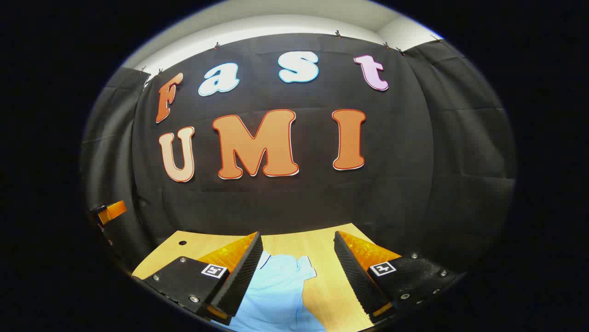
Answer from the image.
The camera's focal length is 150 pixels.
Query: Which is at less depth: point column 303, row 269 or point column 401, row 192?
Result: point column 303, row 269
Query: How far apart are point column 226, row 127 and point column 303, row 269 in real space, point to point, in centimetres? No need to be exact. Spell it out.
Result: seventy-one centimetres
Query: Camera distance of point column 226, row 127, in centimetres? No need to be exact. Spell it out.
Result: fifty-five centimetres
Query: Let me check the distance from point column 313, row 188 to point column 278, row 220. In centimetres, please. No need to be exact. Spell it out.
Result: twenty-four centimetres
